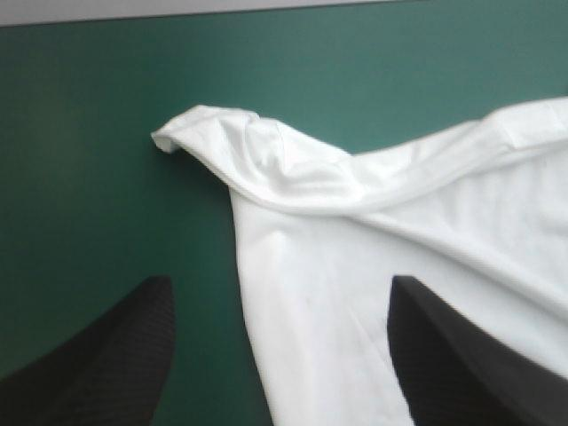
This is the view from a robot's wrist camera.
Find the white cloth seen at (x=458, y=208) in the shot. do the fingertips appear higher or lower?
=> The fingertips are lower in the shot.
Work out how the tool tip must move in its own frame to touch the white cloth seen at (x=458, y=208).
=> Measured from the fingertips in gripper coordinates, the white cloth seen at (x=458, y=208) lies 5 inches right, 2 inches down and 8 inches forward.
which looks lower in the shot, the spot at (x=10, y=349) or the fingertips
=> In the shot, the spot at (x=10, y=349) appears lower than the fingertips.
